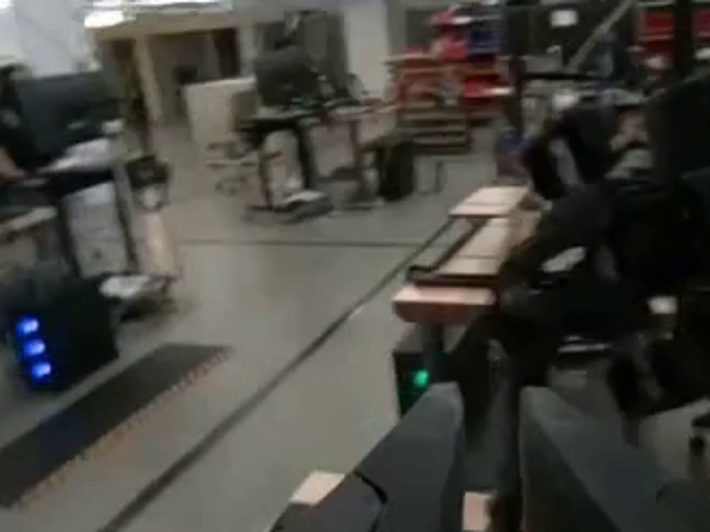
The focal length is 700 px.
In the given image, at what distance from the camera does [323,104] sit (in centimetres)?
576.2

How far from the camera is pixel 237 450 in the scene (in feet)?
9.33

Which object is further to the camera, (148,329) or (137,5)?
(137,5)

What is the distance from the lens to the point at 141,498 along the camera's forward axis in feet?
8.59

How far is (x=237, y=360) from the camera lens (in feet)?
12.03

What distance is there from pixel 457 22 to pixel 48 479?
4192 mm

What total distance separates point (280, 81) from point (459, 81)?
1416 mm

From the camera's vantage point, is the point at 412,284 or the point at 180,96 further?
the point at 180,96

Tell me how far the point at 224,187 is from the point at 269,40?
1.22m

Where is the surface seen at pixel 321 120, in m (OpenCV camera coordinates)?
(-0.256, -1.187, 5.876)

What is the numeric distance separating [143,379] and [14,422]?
0.58 meters

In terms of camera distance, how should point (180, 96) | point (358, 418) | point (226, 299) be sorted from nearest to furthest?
point (358, 418), point (226, 299), point (180, 96)

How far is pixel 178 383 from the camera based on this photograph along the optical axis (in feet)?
11.40

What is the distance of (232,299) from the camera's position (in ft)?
14.80

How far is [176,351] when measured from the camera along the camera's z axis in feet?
12.62

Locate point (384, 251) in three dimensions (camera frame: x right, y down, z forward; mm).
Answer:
(222, -97, 5090)

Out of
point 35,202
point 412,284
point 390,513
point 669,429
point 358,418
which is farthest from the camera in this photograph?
point 35,202

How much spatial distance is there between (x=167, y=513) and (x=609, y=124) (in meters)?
2.44

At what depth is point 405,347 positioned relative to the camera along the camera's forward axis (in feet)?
8.08

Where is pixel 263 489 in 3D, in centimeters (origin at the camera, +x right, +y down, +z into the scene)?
(-33.2, 82.2, 258.0)

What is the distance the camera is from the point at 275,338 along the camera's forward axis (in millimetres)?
3853

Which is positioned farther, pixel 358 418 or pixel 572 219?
pixel 358 418

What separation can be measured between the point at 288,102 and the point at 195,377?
291.4 centimetres
